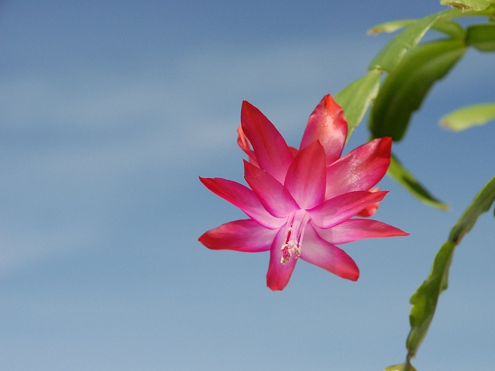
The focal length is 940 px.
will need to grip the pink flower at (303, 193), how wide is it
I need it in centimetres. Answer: Probably around 6 centimetres.
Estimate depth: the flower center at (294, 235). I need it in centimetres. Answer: The depth is 29 centimetres.
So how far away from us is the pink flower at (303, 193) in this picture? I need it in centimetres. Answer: Depth: 28 centimetres.
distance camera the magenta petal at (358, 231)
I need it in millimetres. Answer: Somewhere near 289 millimetres.
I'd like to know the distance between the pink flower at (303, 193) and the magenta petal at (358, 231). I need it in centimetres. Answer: Roughly 2 centimetres.
